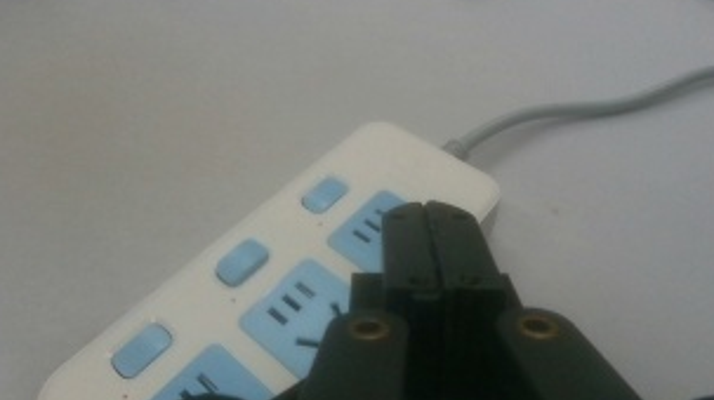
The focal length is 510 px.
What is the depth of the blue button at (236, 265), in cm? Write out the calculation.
Actual span ≈ 1.9 cm
Opposite edges: (220, 279), (262, 245)
Apparent span = √((262 - 220)² + (279 - 245)²) = 54 px
Depth = focal length · actual span / apparent span = 510 · 1.9 / 54 = 17.9 cm
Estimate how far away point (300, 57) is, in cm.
30.8
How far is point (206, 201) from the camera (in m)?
0.238
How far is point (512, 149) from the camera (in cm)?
26.1
